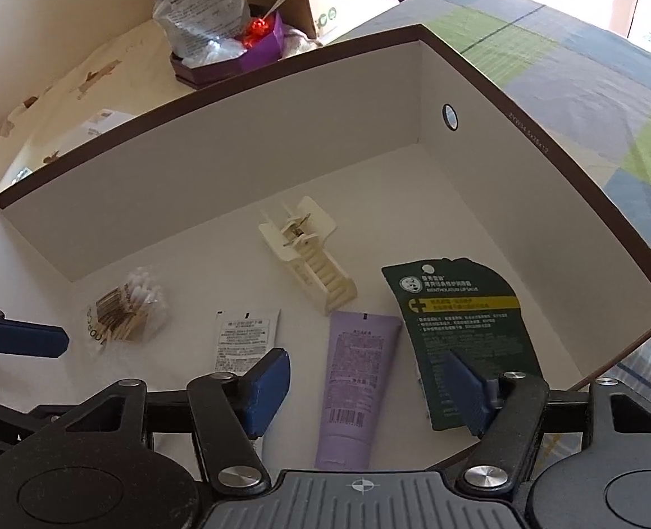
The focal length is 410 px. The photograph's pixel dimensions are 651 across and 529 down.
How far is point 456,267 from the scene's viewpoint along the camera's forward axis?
0.882ft

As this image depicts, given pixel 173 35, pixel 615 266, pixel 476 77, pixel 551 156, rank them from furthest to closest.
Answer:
pixel 173 35 → pixel 476 77 → pixel 551 156 → pixel 615 266

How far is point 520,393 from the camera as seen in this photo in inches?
3.24

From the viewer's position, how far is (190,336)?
28.8 cm

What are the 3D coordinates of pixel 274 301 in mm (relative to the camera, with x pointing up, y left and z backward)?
(-26, 36, -294)

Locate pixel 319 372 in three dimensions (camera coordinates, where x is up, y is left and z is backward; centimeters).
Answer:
(-6.9, 0.5, -26.1)

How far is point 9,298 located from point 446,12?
58.5 cm

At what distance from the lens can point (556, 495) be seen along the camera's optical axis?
0.048 metres

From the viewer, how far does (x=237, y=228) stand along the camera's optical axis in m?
0.333

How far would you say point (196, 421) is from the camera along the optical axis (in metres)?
0.077

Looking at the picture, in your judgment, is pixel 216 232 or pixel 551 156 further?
pixel 216 232

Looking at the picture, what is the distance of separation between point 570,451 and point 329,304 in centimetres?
17.9

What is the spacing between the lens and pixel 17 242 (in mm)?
261

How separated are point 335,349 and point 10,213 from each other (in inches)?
10.27

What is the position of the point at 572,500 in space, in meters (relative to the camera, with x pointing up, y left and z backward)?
(-0.035, -0.035, -0.046)

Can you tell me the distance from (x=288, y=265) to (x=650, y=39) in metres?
1.830

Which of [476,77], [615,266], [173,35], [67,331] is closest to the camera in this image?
[615,266]

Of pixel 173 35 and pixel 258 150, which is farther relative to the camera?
pixel 173 35

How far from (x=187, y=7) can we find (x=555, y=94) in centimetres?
96.6

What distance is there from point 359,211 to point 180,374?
18.0 centimetres

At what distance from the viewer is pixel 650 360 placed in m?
0.221

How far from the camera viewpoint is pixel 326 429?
0.221 metres

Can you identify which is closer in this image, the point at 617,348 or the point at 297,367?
the point at 617,348
